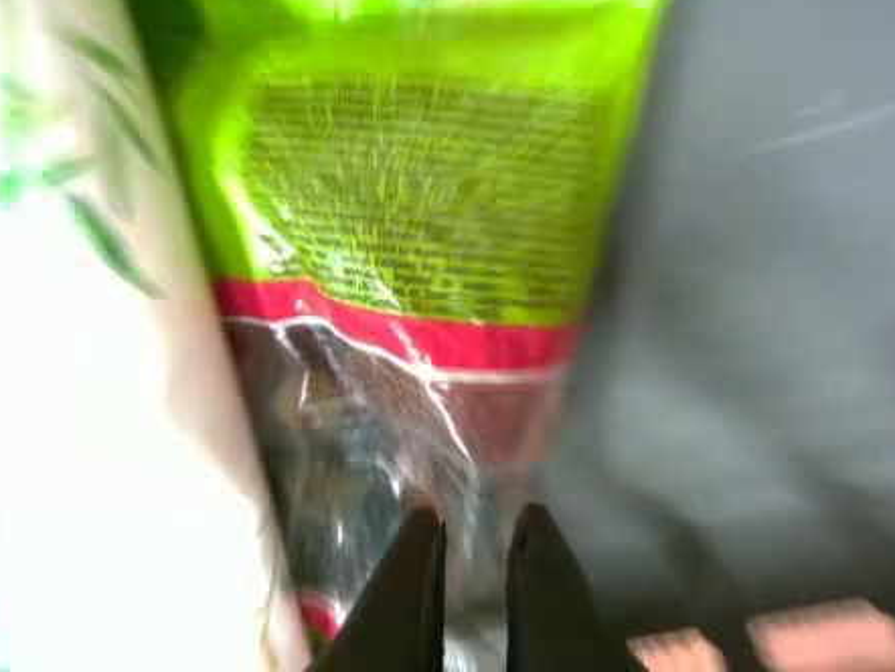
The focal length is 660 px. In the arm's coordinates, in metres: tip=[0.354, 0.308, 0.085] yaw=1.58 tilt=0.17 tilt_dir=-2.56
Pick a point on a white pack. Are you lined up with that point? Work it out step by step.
White pack: pixel (39, 349)
Where the gripper would land: (476, 440)
Error right in the image ≈ -0.071 m
Error up in the image ≈ 0.022 m
Image right, in the arm's axes = (cos(yaw), sin(yaw)) = (cos(1.58), sin(1.58)) = (-0.009, 1.000)
Image up, in the arm's axes = (-sin(yaw), cos(yaw)) = (-1.000, -0.009)
Move = error right × image right + error up × image up = -0.071 × (-0.009, 1.000) + 0.022 × (-1.000, -0.009) = (-0.021, -0.071) m
Target = tip + move = (0.354, 0.308) + (-0.021, -0.071) = (0.333, 0.237) m
Length of the move = √((-0.021)² + (-0.071)²) = 0.074 m
Lined up (within 0.02 m)? 0.074 ≥ 0.02, so no
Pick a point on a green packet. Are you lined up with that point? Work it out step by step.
Green packet: pixel (403, 187)
Where the gripper would land: (476, 440)
Error right in the image ≈ -0.013 m
Error up in the image ≈ 0.047 m
Image right, in the arm's axes = (cos(yaw), sin(yaw)) = (cos(1.58), sin(1.58)) = (-0.009, 1.000)
Image up, in the arm's axes = (-sin(yaw), cos(yaw)) = (-1.000, -0.009)
Move = error right × image right + error up × image up = -0.013 × (-0.009, 1.000) + 0.047 × (-1.000, -0.009) = (-0.047, -0.013) m
Target = tip + move = (0.354, 0.308) + (-0.047, -0.013) = (0.307, 0.295) m
Length of the move = √((-0.047)² + (-0.013)²) = 0.049 m
Lined up (within 0.02 m)? 0.049 ≥ 0.02, so no
